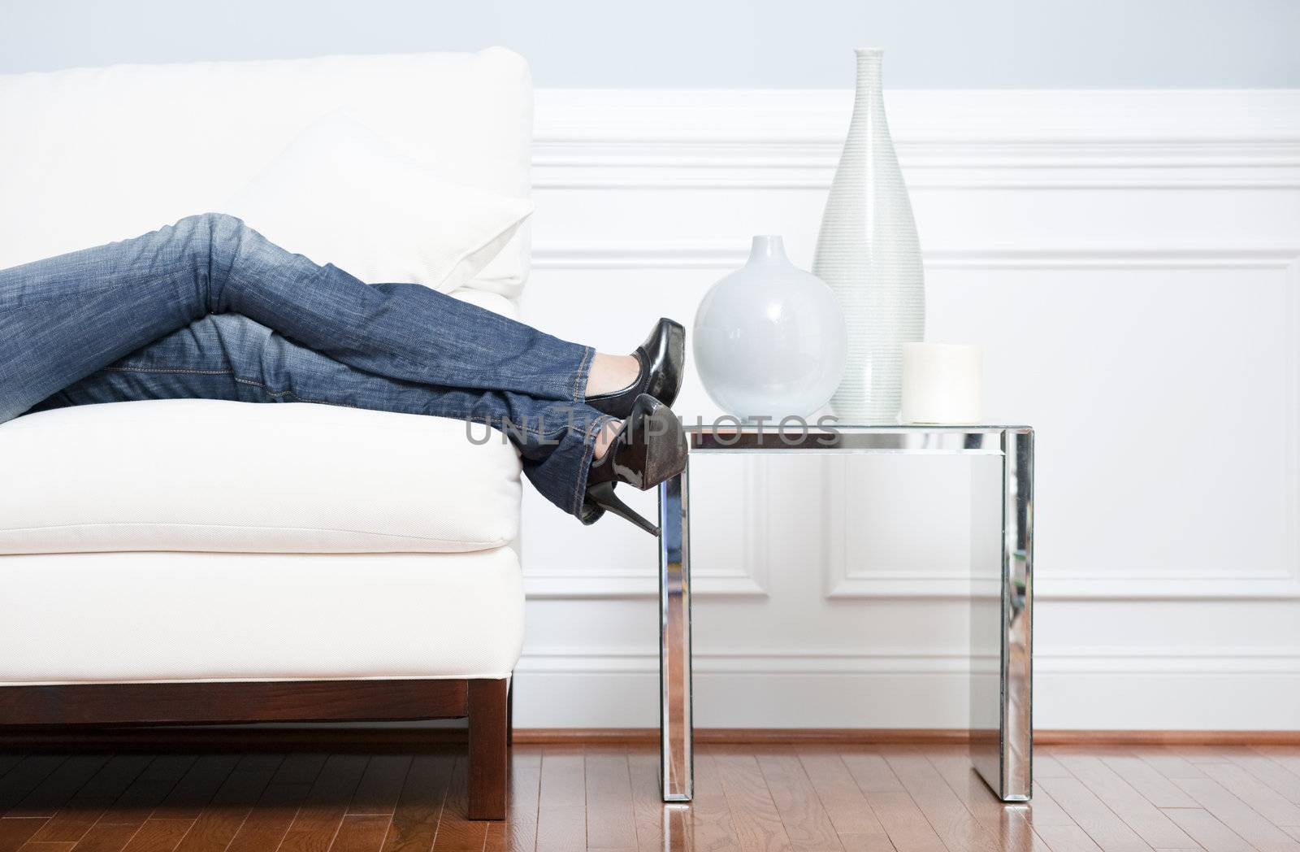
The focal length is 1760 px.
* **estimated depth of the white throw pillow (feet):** 8
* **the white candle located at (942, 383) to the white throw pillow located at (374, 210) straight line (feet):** 3
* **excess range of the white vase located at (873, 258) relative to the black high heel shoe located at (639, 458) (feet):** 1
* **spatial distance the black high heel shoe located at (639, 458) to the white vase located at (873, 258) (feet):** 2
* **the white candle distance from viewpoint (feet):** 7
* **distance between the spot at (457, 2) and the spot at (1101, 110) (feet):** 3
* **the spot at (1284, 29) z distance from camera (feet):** 9
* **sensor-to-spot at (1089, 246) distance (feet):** 9
